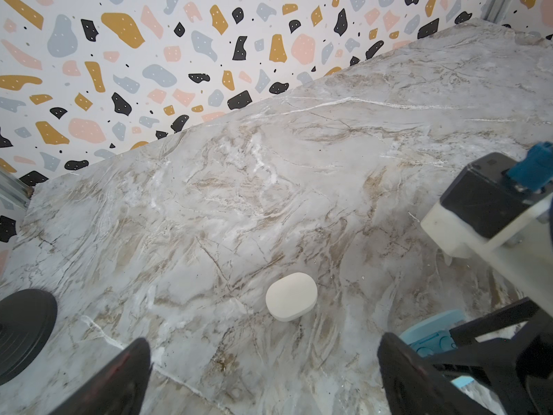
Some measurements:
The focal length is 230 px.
Is the surface at (x=301, y=82) less than 0.4 m from the camera? Reply YES or NO. NO
Is the surface at (x=411, y=45) less than 0.3 m from the camera? Reply YES or NO. NO
Is the surface at (x=101, y=74) less than 0.61 m from the camera? Reply YES or NO. YES
